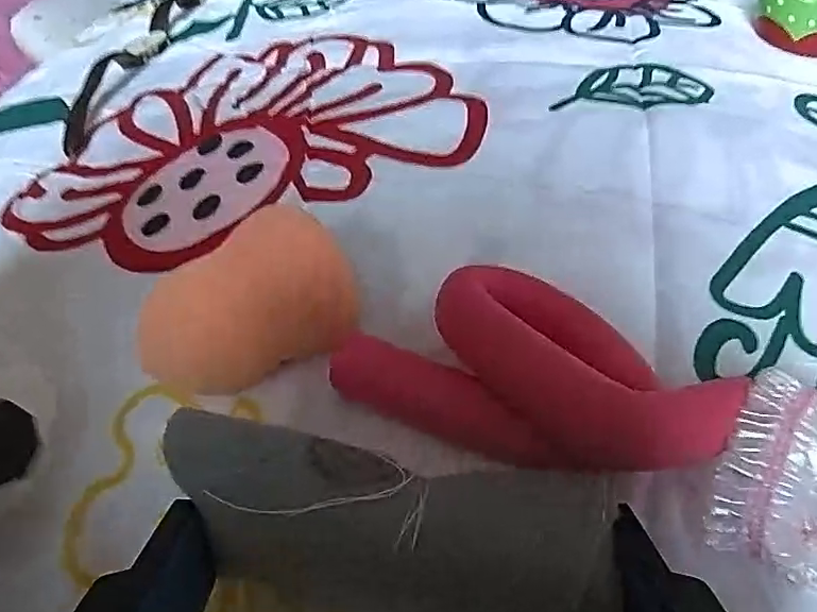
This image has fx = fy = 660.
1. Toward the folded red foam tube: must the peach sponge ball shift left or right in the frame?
Right.
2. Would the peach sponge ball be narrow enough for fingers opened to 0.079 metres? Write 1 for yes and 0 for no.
1
